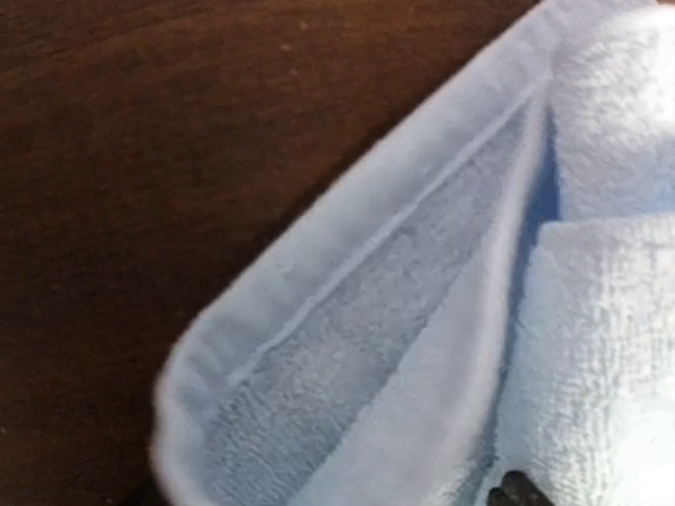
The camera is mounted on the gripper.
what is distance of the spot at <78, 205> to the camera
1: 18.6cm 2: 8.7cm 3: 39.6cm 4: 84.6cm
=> 2
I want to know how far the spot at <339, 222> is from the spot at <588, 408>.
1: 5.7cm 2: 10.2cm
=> 1
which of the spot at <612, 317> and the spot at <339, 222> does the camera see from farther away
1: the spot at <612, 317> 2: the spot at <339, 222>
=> 2
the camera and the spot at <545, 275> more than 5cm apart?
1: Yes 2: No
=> 1
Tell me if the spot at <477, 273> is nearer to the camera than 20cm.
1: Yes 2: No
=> 1
